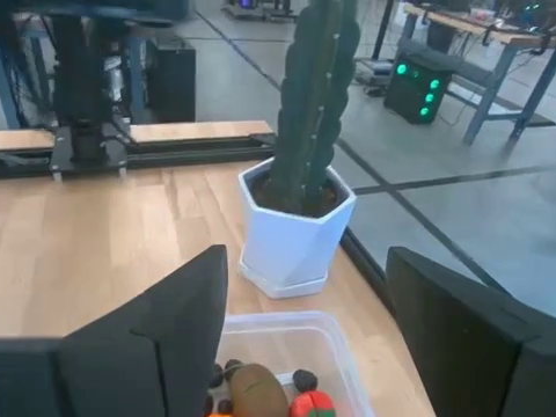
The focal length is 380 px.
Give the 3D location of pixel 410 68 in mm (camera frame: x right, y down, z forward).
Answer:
(1181, -1244, 3389)

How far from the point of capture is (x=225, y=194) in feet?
2.14

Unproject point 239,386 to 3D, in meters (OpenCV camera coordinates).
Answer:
(-0.035, 0.158, 0.333)

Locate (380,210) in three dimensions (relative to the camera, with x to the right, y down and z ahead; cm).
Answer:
(59.8, 1.0, 223.2)

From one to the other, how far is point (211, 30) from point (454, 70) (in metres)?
3.34

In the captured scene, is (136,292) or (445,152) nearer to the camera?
(136,292)

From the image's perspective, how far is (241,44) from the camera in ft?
16.00

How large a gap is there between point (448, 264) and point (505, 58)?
193.0 centimetres

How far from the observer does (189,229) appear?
568 millimetres

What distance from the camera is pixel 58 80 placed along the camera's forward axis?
1.793 feet

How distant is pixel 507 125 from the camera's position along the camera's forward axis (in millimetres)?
3694

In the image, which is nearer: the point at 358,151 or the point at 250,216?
the point at 250,216

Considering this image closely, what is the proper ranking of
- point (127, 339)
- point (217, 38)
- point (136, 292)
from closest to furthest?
point (127, 339) → point (136, 292) → point (217, 38)

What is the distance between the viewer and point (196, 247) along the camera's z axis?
0.54m

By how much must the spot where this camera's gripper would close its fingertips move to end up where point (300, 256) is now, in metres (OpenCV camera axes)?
(0.019, 0.037, 0.325)

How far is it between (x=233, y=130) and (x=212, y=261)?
0.78 metres

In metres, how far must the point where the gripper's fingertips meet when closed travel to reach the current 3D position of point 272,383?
0.27

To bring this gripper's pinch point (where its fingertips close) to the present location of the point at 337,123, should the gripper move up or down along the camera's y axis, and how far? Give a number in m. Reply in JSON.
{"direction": "up", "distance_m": 0.106}

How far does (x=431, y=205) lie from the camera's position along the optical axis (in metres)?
2.35

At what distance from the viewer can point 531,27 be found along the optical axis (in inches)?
115.07

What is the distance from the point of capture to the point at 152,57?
2.43 metres

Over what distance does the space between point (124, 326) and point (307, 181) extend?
358 mm

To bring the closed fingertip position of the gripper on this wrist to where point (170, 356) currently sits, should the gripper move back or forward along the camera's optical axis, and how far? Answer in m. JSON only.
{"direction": "back", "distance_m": 0.044}

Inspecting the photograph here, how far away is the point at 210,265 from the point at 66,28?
56.5cm

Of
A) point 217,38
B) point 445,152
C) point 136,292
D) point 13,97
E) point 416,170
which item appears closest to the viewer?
point 136,292

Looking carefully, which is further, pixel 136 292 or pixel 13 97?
pixel 13 97

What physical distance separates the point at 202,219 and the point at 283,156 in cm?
22.9
